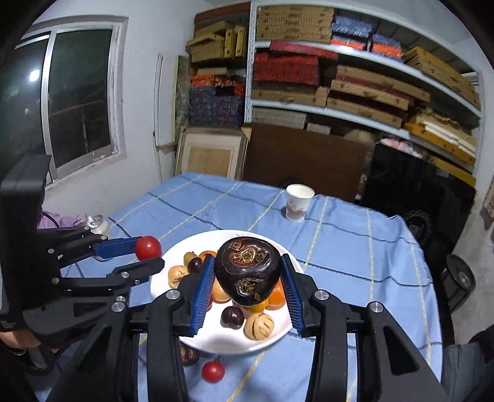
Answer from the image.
Question: Seen from behind a backlit sign showing this photo, does the red cherry tomato at pixel column 148, row 247 appear to the left or right of the paper cup at pixel column 301, row 194?
(a) left
(b) right
Answer: (b)

Question: If the image were flipped so that up becomes down, which side of the red cherry tomato at pixel column 148, row 247 would the paper cup at pixel column 301, row 194 be on, right or left?
(a) left
(b) right
Answer: (b)

Question: Is `depth(the red cherry tomato at pixel column 148, row 247) - depth(the paper cup at pixel column 301, row 194)` negative or positive?
(a) positive
(b) negative
Answer: (b)

